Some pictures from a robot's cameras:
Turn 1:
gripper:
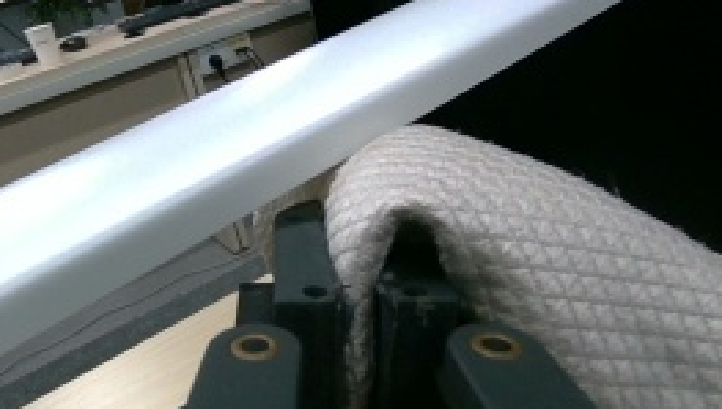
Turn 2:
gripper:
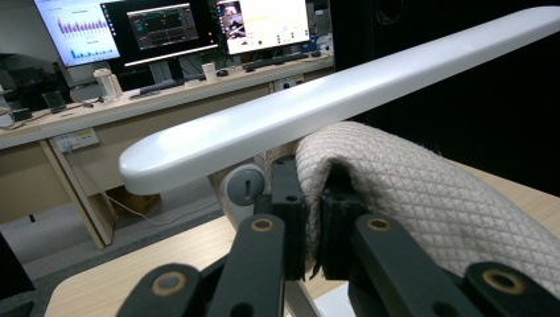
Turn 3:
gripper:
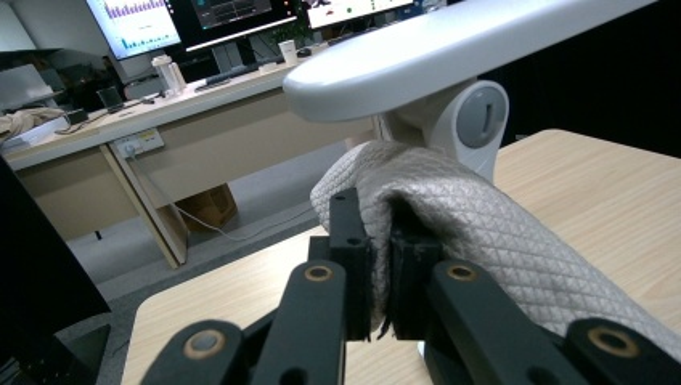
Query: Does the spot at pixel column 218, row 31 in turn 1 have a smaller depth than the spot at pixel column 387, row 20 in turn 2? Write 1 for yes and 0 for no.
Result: 0
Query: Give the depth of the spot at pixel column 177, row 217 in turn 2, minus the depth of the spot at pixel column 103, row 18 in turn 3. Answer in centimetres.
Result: -194 cm.
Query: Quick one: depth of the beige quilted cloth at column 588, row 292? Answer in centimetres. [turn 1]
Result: Approximately 9 cm.
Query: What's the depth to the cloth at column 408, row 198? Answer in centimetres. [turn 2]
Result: Approximately 8 cm.
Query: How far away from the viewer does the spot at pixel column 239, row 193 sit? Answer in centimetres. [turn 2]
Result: Approximately 8 cm.
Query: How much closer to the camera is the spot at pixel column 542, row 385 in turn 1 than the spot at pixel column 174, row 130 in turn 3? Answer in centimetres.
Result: 144 cm.
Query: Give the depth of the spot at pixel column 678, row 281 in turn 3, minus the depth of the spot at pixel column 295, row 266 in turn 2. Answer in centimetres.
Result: 26 cm.
